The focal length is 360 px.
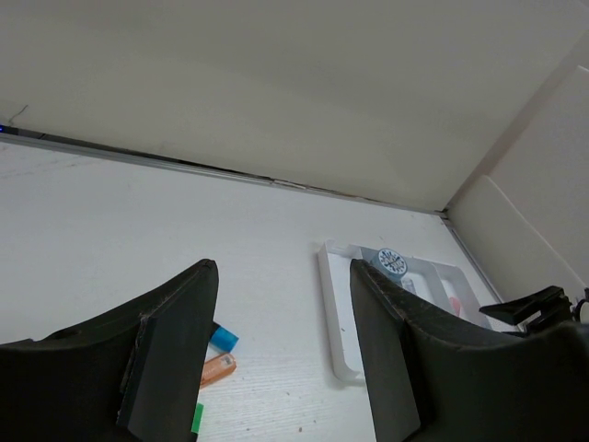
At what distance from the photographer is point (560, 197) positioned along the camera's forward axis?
80.2cm

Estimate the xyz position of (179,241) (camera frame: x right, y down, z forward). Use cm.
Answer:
(-19.5, 2.6, 59.3)

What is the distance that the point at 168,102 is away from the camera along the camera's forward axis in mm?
654

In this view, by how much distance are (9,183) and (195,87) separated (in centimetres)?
33.1

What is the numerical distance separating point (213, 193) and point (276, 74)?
0.838ft

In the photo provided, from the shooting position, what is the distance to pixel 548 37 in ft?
2.439

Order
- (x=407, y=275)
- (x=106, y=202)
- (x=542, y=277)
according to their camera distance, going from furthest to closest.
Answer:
(x=542, y=277) > (x=407, y=275) > (x=106, y=202)

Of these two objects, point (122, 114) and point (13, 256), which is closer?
point (13, 256)

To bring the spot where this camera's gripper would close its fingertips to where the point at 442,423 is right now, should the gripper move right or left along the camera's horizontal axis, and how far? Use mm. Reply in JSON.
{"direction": "right", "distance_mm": 30}

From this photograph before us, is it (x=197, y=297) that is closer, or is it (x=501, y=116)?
(x=197, y=297)

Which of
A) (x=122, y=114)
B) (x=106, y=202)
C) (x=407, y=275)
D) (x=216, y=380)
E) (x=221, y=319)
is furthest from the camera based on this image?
(x=407, y=275)

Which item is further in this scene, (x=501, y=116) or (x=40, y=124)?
(x=501, y=116)

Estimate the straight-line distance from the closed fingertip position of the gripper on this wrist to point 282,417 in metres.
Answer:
0.390

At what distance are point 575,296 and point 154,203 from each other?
34.34 inches

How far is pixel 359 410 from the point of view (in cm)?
51.3

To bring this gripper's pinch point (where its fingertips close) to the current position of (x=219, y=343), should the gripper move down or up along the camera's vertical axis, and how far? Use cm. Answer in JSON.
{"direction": "down", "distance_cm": 14.3}

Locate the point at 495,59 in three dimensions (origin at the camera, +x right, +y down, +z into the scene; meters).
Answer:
(0.419, -0.352, 0.752)

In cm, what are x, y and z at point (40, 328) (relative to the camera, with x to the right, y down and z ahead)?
(-30.4, 12.1, 42.2)

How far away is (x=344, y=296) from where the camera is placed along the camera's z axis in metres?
0.653

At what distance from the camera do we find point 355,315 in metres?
0.134

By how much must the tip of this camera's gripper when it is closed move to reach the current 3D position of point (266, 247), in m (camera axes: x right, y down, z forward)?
(-0.051, 0.022, 0.515)

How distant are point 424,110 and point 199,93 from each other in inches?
19.20

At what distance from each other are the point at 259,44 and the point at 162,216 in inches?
13.40

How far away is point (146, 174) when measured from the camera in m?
0.674

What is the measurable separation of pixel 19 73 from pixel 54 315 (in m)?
0.397

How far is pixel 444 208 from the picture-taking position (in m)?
1.088

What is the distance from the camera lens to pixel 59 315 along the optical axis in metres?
0.440
